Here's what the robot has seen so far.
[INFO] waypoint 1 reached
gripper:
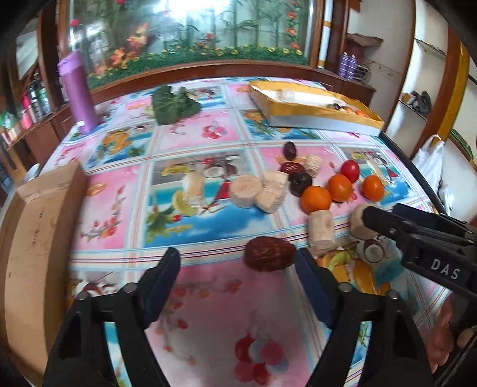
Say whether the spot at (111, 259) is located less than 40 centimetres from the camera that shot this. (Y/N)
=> Y
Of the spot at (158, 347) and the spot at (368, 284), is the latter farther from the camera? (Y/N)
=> Y
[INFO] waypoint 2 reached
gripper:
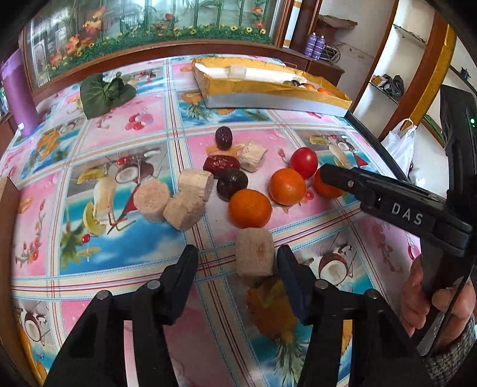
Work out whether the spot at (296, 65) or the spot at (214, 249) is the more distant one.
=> the spot at (296, 65)
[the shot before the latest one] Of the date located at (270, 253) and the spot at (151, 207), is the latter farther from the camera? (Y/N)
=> Y
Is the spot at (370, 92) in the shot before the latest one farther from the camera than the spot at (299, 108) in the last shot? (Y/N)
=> Y
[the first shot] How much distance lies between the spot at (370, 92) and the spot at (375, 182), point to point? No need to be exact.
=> 158 centimetres
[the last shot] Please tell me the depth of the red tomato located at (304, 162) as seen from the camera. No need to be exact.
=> 17 centimetres
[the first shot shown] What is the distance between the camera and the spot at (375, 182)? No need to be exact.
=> 18 centimetres
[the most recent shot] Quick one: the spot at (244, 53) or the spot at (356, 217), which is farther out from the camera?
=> the spot at (244, 53)
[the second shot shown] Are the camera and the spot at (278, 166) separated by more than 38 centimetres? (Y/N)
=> N
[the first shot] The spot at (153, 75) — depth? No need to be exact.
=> 88 centimetres
